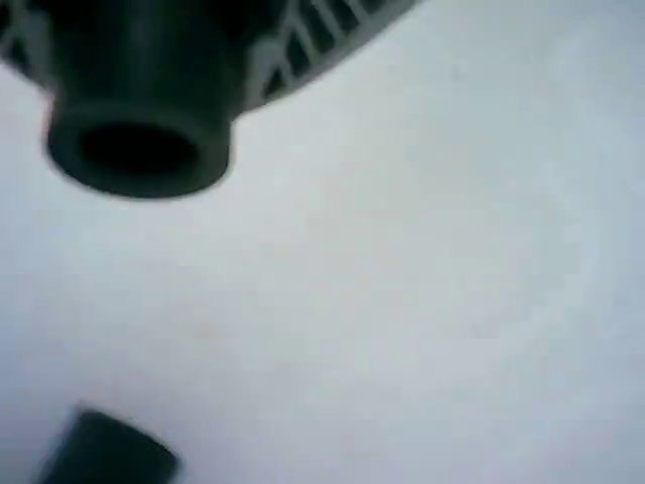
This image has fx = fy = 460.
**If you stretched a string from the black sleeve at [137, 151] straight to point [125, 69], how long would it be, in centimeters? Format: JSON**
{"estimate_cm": 2}

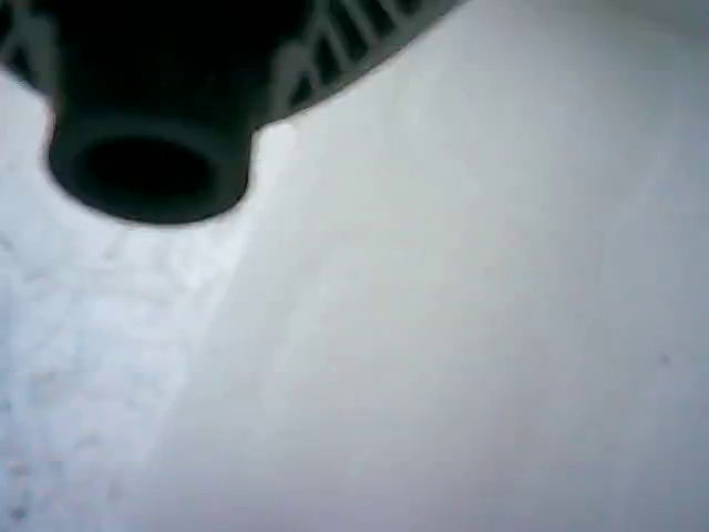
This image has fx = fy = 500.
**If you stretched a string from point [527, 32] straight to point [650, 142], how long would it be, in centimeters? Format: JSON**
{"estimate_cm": 8}

